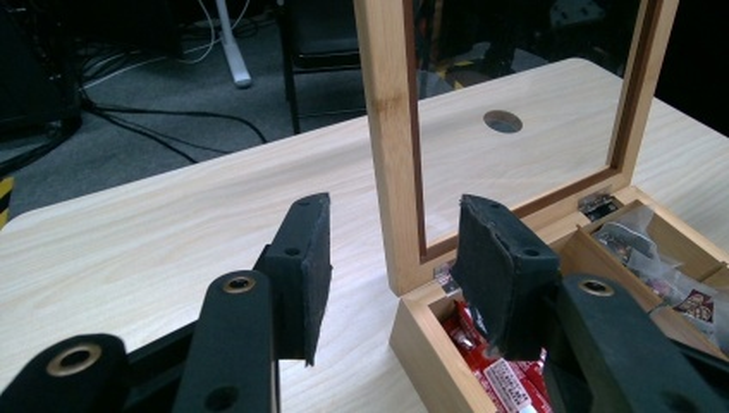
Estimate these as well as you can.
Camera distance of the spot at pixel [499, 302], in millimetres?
Somewhere near 81 mm.
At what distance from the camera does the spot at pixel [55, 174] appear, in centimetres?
Somewhere near 122.7 cm.
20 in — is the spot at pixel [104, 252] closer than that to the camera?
Yes
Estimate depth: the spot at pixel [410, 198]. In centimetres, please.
Looks like 20.7 cm.
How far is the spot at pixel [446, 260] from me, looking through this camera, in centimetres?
About 24.1 cm.
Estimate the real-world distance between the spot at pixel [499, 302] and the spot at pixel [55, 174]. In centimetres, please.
Roughly 156.2 cm in a straight line.
